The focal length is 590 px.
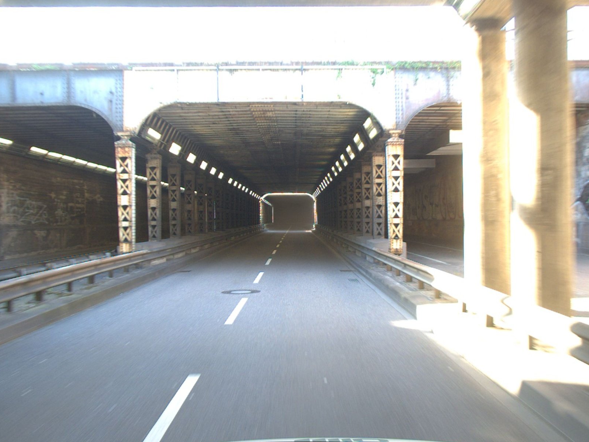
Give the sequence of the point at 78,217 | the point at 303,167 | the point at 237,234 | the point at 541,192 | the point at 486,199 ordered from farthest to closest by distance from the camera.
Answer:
1. the point at 237,234
2. the point at 303,167
3. the point at 78,217
4. the point at 486,199
5. the point at 541,192

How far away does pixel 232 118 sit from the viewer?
19663mm

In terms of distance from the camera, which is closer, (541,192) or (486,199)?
(541,192)

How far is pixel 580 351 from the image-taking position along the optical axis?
4861 millimetres

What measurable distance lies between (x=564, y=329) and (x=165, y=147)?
59.0ft

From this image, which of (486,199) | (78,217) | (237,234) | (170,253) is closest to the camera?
(486,199)

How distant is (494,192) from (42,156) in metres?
21.4

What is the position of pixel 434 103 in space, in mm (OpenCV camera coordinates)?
(4089, -3273, 17257)

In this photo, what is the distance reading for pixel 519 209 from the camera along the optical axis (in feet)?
22.5

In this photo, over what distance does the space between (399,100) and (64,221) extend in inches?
713

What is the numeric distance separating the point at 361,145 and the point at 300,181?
1259 inches

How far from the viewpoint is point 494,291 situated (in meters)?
7.14

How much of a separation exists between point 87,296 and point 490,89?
26.9 ft

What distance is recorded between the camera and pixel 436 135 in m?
24.1

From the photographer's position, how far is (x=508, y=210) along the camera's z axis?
8.64m

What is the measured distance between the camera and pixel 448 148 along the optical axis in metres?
22.9

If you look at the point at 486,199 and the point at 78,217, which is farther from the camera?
the point at 78,217

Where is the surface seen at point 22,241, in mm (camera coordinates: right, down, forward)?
(-10724, 758, 23730)

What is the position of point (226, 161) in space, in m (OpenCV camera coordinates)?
(-3.86, -3.24, 33.93)

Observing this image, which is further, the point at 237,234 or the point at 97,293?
the point at 237,234

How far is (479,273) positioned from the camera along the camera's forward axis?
875cm

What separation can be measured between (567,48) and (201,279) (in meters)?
11.9

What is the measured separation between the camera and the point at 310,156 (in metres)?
32.0
